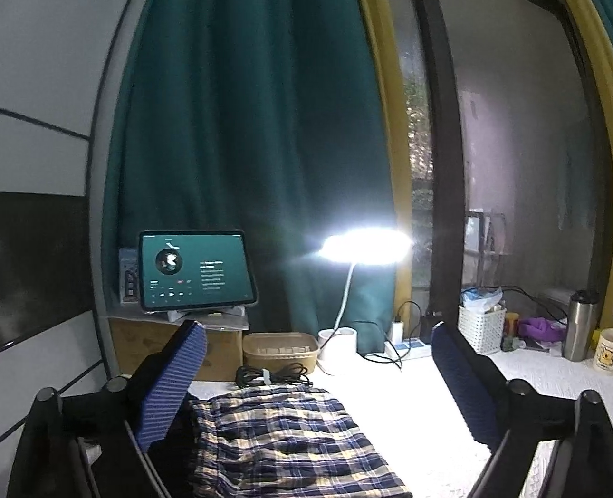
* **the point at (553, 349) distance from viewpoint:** 503 millimetres.
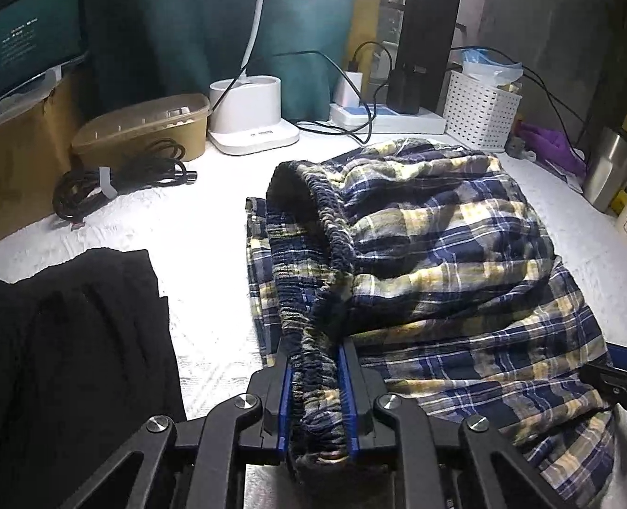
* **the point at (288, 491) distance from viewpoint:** 96 millimetres.
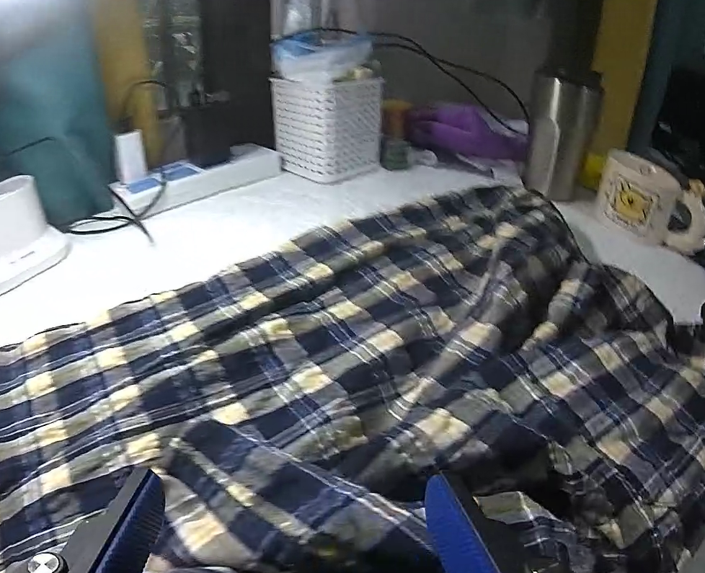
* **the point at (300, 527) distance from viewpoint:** 124 millimetres.
